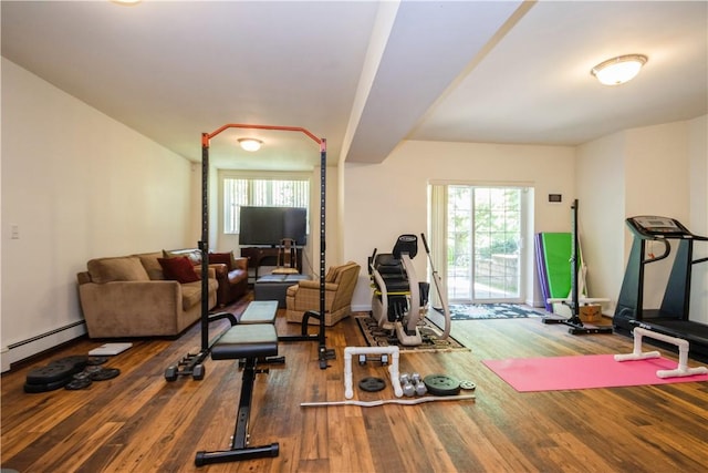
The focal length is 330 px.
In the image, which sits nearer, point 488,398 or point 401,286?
point 488,398

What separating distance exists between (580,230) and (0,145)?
6.89 meters

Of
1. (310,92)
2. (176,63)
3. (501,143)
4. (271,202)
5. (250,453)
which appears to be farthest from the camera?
(271,202)

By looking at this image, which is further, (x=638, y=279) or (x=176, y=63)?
(x=638, y=279)

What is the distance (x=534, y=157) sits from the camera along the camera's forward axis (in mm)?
5277

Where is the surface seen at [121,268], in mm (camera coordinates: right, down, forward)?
(-2602, 358, 3699)

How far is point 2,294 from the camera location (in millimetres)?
2744

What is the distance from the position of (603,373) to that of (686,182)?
10.5ft

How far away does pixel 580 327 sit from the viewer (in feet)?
13.2

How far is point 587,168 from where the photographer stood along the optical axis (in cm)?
504

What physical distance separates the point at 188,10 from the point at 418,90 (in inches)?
63.6

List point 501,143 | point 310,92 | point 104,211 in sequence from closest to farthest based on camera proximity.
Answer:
1. point 310,92
2. point 104,211
3. point 501,143

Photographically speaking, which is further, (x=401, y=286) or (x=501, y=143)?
(x=501, y=143)

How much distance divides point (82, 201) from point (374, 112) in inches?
131

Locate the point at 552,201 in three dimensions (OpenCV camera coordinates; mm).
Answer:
(3160, -563, 5270)

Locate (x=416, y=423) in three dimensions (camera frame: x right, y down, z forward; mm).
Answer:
(394, 1180, 2090)

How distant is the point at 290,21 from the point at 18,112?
260 centimetres

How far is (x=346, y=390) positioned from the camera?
241 cm

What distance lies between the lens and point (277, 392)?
8.17 ft

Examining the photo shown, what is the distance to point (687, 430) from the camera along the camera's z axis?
201 cm

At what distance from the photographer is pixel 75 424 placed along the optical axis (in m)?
2.04

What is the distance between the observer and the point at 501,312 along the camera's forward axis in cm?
493

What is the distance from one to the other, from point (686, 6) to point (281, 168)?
6226 mm
